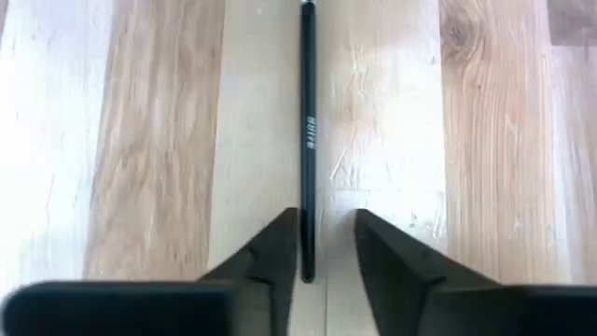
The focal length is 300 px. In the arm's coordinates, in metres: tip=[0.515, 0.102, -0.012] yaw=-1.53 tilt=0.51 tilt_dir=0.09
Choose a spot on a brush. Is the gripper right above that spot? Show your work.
Brush: at (306, 131)
Going straight down, the gripper lands at: (327, 220)
Error right in the image ≈ -0.008 m
Error up in the image ≈ 0.033 m
Image right, in the arm's axes = (cos(yaw), sin(yaw)) = (cos(-1.53), sin(-1.53)) = (0.041, -0.999)
Image up, in the arm's axes = (-sin(yaw), cos(yaw)) = (0.999, 0.041)
Move = error right · image right + error up · image up = -0.008 · (0.041, -0.999) + 0.033 · (0.999, 0.041) = (0.033, 0.009) m
New position = tip + move = (0.515, 0.102) + (0.033, 0.009) = (0.548, 0.111) m
Length of the move = √(0.033² + 0.009²) = 0.034 m
Lined up (within 0.02 m)? 0.034 ≥ 0.02, so no
